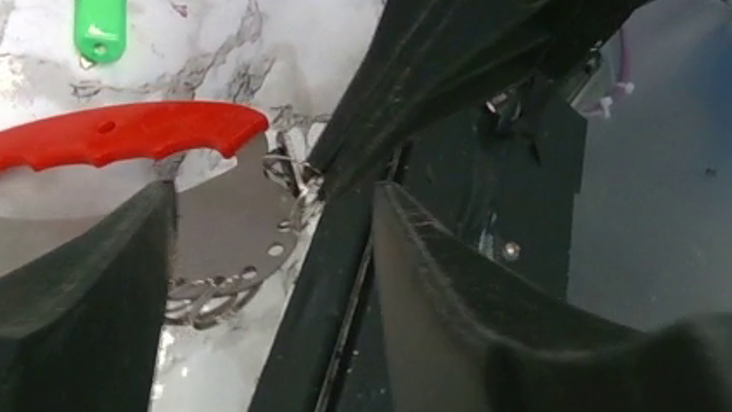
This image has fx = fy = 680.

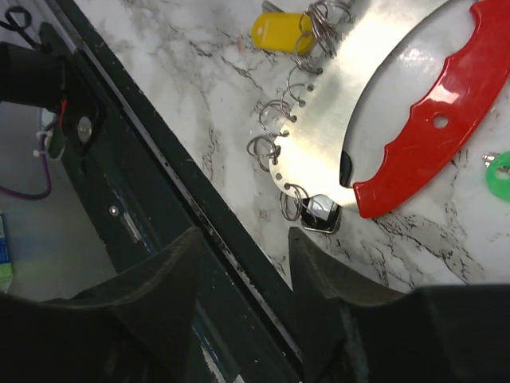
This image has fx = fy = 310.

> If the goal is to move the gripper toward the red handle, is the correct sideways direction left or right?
right
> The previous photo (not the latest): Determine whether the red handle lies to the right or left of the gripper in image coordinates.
left
